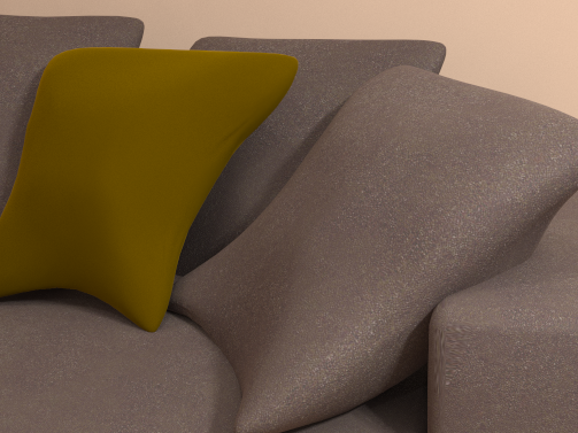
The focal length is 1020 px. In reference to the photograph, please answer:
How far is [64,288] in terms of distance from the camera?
7.05 ft

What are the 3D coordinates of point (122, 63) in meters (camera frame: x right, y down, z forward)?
(-0.32, -0.30, 2.03)

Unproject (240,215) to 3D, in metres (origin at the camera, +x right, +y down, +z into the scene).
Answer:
(-0.09, 0.00, 1.99)

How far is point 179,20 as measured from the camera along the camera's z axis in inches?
109

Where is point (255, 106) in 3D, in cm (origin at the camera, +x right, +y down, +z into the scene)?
(-6, -20, 184)

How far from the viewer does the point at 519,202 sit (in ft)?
4.31

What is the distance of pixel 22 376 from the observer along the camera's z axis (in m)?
1.63

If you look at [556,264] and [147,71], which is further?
[147,71]

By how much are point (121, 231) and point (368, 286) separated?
2.03 feet

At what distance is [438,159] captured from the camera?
1402mm

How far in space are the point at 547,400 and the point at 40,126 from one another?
45.9 inches

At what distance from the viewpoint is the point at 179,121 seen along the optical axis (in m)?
1.85

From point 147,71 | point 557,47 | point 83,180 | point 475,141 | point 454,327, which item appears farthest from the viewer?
point 557,47

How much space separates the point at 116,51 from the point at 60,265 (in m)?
0.46

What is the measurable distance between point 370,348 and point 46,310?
857mm

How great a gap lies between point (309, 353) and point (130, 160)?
65 centimetres

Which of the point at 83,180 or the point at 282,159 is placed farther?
the point at 282,159

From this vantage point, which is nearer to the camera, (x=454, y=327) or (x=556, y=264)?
(x=454, y=327)

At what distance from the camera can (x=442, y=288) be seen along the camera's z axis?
1.33 m

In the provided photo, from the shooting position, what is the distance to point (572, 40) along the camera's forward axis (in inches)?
100

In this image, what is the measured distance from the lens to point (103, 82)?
77.9 inches

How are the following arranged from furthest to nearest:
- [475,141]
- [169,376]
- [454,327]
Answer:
[169,376] > [475,141] > [454,327]

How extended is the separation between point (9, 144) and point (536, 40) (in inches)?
51.1
